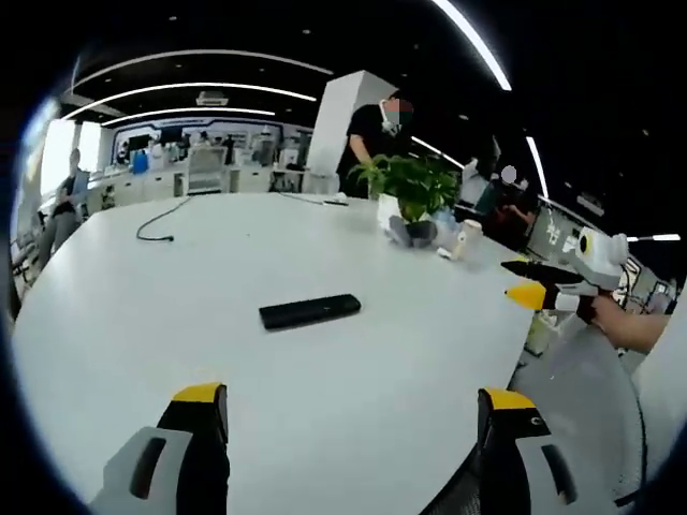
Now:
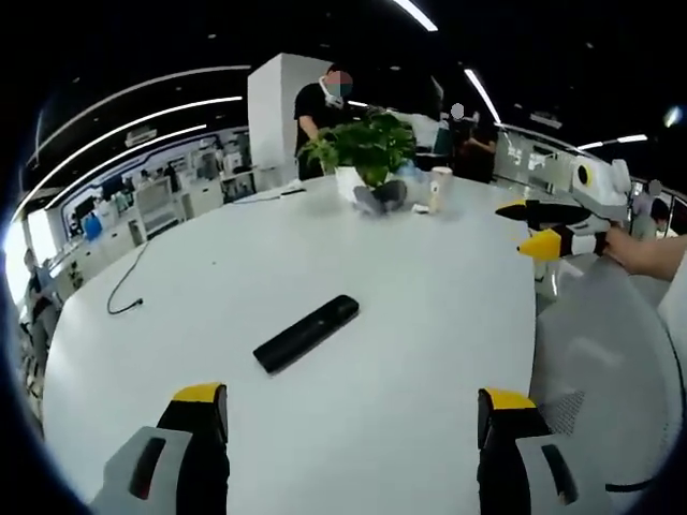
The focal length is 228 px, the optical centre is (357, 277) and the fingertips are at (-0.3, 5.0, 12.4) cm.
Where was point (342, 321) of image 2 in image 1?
[345, 313]
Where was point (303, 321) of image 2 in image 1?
[310, 302]
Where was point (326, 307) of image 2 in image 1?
[333, 299]
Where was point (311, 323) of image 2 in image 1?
[317, 306]
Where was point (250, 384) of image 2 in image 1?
[251, 337]
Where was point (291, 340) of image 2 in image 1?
[295, 312]
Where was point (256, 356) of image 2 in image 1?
[260, 313]
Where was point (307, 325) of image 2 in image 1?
[313, 306]
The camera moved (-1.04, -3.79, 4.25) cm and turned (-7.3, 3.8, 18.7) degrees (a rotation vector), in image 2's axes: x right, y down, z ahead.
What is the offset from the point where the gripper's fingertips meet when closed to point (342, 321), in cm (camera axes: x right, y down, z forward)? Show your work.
In image 1: (345, 313)
Lens distortion: small
Without the rotation = (345, 313) rotated by (7.3, -3.8, -18.7) degrees = (338, 289)
Disparity in y = 289 - 321 = -32 px
Pixels from centre = 289 - 277 = 12 px
Depth = (focal length * move down - pixels from centre * move ahead) / disparity = (228 * (-3.79) - 12 * 4.25) / (-32) = (-864.12 - 51) / (-32) = -915.12 / (-32) = 28.6 cm
Right of the camera = (x - centre x) * depth / focal length = (342 - 357) * 28.6 / 228 = -1.9 cm
Down from the camera = (y - centre y) * depth / focal length = (321 - 277) * 28.6 / 228 = 5.5 cm
Offset = (right, down, depth) - fingertips = (-1.9, 5.5, 28.6) - (-0.3, 5.0, 12.4) = (-1.6, 0.5, 16.2) cm
Between the fingers? no
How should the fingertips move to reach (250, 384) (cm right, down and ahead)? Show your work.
In image 1: (251, 337)
Lens distortion: too large to triangulate
Depth by eye ≈ 21.2 cm
Right of the camera ≈ -11.8 cm
Down from the camera ≈ 11.9 cm
Offset = (right, down, depth) - fingertips = (-11.8, 11.9, 21.2) - (-0.3, 5.0, 12.4) = (-11.5, 6.9, 8.8) cm
Between the fingers? no
